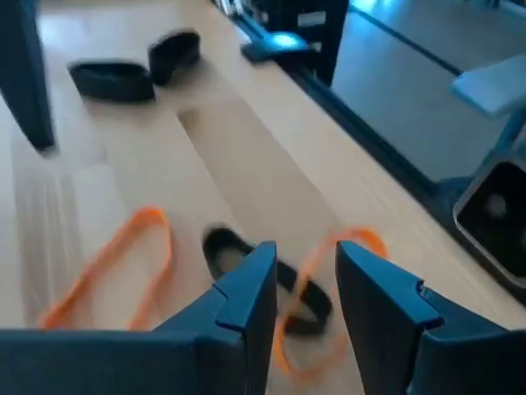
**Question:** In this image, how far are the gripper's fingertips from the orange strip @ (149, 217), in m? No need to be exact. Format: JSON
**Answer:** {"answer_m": 0.10}

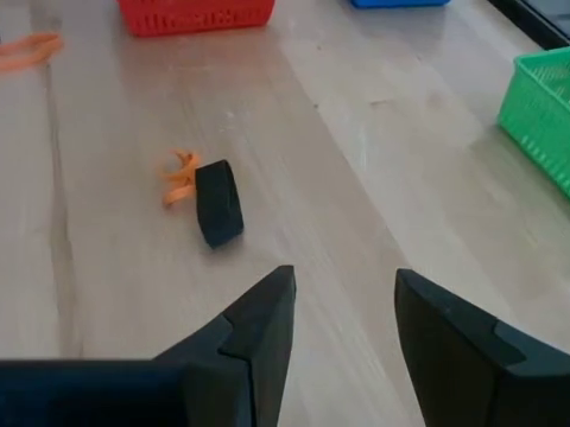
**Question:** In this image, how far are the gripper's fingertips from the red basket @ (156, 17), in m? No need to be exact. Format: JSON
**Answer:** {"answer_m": 0.32}

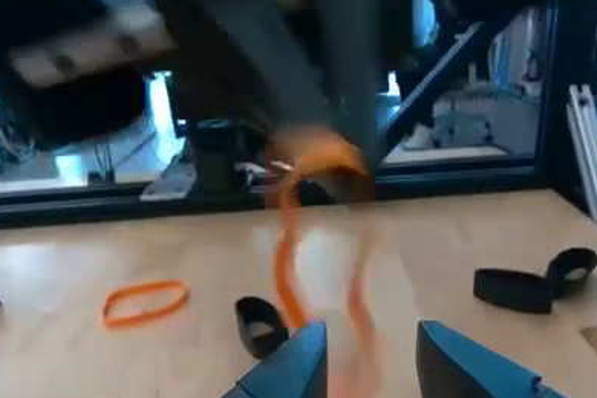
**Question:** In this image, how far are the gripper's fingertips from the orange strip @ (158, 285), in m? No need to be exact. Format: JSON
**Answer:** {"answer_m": 0.33}

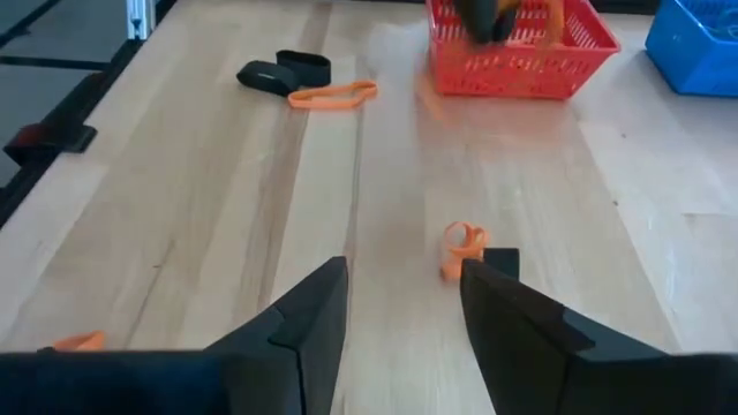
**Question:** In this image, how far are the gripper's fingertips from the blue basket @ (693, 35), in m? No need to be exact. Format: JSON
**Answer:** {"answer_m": 0.39}

